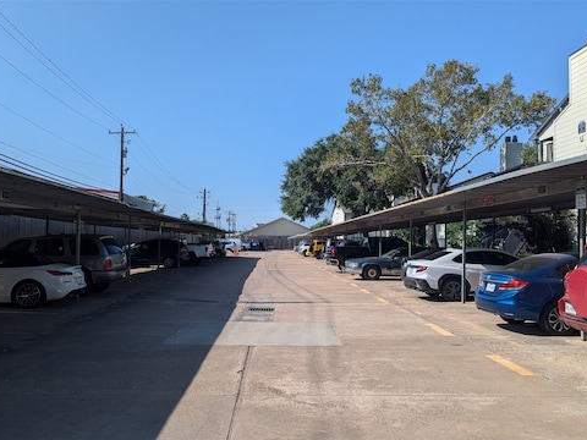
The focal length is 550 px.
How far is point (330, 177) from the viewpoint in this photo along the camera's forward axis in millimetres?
54911

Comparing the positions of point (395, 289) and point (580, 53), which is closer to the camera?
point (395, 289)

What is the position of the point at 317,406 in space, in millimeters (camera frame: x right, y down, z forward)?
(250, 1966, 5842)

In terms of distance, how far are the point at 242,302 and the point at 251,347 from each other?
643cm

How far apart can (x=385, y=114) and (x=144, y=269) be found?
16200 mm

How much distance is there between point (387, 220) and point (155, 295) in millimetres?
14991

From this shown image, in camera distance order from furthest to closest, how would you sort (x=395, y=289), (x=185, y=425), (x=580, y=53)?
1. (x=580, y=53)
2. (x=395, y=289)
3. (x=185, y=425)

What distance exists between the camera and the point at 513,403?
6.00 metres

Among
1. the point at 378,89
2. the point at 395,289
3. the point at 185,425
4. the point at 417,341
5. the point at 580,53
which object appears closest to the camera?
the point at 185,425

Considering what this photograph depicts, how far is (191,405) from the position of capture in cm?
581

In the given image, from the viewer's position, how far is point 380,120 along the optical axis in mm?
32411

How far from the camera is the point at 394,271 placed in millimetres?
24498

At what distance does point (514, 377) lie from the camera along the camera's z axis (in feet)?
23.6

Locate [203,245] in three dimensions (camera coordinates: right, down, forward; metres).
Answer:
(-6.17, 1.72, 37.81)

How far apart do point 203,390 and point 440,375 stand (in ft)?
10.0

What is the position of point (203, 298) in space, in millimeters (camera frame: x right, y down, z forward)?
(-2617, 2295, 16025)

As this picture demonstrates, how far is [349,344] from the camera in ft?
30.9

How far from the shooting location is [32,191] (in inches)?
489

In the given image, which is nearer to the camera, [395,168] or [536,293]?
[536,293]

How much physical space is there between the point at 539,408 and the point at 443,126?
27.2 metres

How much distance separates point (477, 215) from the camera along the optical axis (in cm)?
2265

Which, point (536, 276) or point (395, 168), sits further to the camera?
point (395, 168)

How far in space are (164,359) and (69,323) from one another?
4375 millimetres
